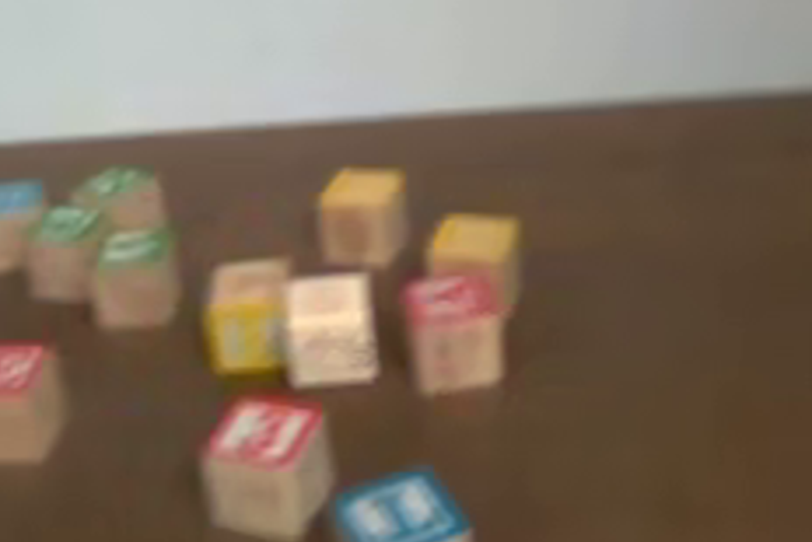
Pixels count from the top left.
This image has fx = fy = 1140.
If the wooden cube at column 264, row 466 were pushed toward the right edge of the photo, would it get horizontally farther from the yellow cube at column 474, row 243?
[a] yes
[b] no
[b]
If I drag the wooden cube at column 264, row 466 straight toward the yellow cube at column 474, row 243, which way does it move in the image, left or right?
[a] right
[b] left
[a]
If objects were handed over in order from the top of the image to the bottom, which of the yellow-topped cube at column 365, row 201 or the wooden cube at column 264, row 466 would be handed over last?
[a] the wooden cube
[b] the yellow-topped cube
[a]
